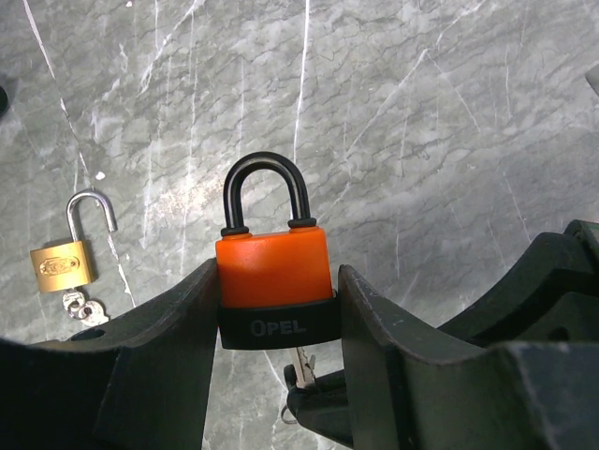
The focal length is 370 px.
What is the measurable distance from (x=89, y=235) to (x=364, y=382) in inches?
9.77

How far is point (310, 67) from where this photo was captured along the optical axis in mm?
255

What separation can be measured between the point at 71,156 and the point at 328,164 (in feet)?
0.607

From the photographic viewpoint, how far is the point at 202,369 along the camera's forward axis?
107mm

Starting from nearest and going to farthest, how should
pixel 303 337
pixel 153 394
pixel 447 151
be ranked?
pixel 153 394 < pixel 303 337 < pixel 447 151

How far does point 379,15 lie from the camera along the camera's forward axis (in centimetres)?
25.1

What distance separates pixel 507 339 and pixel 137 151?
0.250 metres

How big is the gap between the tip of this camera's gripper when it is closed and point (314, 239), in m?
0.024

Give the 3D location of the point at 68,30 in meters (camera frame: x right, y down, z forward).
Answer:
(-0.162, -0.139, 0.256)

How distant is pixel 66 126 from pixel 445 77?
0.271m

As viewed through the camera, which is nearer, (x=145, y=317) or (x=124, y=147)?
(x=145, y=317)

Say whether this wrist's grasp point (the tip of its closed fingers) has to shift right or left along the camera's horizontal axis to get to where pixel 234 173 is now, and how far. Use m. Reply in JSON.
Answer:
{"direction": "left", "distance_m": 0.018}

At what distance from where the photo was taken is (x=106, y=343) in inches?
2.72

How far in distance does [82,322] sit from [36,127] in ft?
0.479

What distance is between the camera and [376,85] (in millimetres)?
254

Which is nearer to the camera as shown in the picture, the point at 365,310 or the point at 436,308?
the point at 365,310

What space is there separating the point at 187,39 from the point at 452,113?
193 mm

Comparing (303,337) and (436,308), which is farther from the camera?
(436,308)

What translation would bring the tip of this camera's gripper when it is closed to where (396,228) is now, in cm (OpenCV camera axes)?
(7.5, -1.7, 11.1)

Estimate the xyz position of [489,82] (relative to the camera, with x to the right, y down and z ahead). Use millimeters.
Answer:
(134, -101, 253)

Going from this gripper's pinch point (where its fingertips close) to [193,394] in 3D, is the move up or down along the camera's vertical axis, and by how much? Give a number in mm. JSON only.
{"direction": "down", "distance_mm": 27}

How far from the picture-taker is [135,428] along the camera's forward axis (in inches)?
2.69

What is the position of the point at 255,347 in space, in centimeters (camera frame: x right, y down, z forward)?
(-1.6, 4.3, 13.2)

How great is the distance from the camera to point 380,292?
0.865 feet

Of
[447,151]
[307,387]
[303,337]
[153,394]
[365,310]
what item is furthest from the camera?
[447,151]

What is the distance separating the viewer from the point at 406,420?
61 millimetres

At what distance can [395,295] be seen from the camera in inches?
10.37
